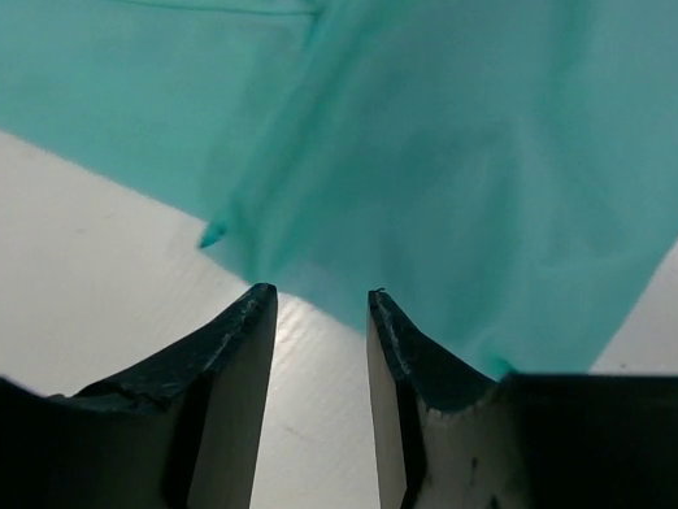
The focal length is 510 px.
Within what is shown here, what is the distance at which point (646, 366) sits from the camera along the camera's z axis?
9.57 inches

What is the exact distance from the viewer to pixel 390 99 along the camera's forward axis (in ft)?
0.747

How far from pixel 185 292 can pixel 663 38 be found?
247 mm

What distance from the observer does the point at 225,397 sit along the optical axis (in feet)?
0.298

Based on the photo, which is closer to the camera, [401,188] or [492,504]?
[492,504]

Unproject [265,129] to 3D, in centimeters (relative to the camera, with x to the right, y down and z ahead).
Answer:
(-3.4, -5.7, 23.3)

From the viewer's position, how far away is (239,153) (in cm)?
23.6

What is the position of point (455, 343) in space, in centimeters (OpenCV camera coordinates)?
(5.5, 4.2, 24.2)

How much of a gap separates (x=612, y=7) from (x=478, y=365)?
6.78 inches

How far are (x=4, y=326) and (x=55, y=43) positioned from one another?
0.140 m

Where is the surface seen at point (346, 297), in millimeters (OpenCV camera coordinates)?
(3, 21, 244)

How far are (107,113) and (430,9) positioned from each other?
15.6 centimetres

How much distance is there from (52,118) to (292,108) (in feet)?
0.376

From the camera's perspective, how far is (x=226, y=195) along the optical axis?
0.239 meters

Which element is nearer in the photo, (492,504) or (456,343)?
(492,504)

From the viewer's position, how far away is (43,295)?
25.1 centimetres

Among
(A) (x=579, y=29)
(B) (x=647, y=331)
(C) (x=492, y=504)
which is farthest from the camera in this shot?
(B) (x=647, y=331)

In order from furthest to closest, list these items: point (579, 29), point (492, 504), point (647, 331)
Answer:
point (647, 331)
point (579, 29)
point (492, 504)

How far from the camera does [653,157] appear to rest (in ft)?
0.750

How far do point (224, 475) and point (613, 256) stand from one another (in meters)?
0.211

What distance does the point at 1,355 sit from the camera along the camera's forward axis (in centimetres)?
25.6

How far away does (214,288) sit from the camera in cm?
24.6

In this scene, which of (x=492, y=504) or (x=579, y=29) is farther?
(x=579, y=29)
